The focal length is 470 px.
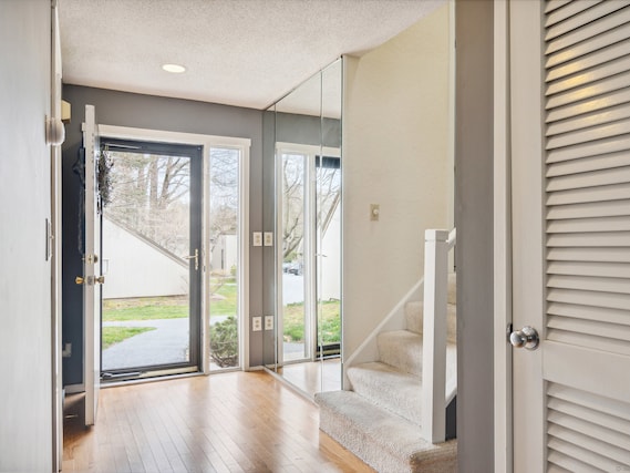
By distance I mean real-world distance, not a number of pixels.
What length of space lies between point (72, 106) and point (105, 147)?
384mm

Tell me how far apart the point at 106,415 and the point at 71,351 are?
0.76 metres

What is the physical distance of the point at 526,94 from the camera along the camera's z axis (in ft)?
4.73

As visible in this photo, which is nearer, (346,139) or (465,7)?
(465,7)

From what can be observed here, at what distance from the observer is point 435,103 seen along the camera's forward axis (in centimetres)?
358

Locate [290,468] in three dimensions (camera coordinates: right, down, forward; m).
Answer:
(-0.12, 1.18, 2.40)

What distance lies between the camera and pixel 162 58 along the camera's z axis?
125 inches

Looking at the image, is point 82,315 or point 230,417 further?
point 82,315

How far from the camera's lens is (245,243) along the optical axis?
169 inches

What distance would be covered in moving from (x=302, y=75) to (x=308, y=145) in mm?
515

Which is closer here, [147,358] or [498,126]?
[498,126]

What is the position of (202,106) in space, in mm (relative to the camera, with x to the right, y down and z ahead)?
(-995, -1144, 4170)

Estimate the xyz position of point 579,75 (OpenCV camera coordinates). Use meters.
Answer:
(0.75, -0.46, 1.31)

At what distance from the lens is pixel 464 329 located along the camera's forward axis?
1703mm

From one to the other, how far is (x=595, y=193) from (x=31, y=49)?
4.81ft

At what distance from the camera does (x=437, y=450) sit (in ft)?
7.10

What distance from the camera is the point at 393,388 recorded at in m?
2.67

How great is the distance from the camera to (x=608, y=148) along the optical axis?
1.25 m

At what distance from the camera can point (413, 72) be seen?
347cm

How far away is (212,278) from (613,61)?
3.58m

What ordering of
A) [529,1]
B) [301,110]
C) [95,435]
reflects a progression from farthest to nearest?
1. [301,110]
2. [95,435]
3. [529,1]

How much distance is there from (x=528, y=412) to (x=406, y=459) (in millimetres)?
877

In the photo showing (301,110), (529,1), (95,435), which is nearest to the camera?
(529,1)
